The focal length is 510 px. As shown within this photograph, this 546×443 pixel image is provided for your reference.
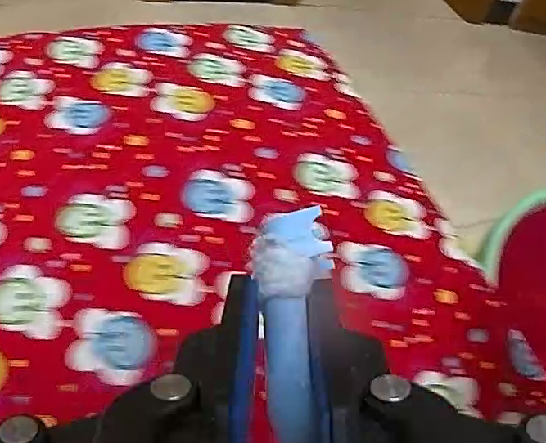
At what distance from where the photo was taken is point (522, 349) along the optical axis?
0.874 ft

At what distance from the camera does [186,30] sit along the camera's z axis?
1.283 ft

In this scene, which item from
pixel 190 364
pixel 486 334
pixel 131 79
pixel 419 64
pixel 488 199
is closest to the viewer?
pixel 190 364

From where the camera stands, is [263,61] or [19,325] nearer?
[19,325]

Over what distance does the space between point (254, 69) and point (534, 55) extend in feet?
6.477

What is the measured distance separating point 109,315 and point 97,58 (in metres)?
0.209

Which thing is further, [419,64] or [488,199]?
[419,64]

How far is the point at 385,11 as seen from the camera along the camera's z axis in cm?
177.1

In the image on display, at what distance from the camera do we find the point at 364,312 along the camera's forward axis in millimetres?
262

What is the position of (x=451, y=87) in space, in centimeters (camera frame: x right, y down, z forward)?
(58.0, -42.8, 152.0)

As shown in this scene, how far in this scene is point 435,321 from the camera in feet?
0.871

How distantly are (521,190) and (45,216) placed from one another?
129.9 cm

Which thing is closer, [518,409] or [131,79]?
[518,409]

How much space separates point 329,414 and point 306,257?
0.048 m

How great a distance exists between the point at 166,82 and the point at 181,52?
0.041 m

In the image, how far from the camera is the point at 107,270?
24.3cm

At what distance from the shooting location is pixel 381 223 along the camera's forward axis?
303 mm

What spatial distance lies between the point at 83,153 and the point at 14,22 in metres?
1.262

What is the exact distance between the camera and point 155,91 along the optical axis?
1.106 ft

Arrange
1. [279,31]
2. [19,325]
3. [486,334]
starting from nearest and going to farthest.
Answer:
[19,325] → [486,334] → [279,31]

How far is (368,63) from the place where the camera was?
1.492 m

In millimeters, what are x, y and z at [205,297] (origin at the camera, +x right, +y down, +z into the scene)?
(-34, 38, 247)

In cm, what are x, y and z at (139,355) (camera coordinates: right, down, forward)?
(-6.1, 6.2, 22.0)
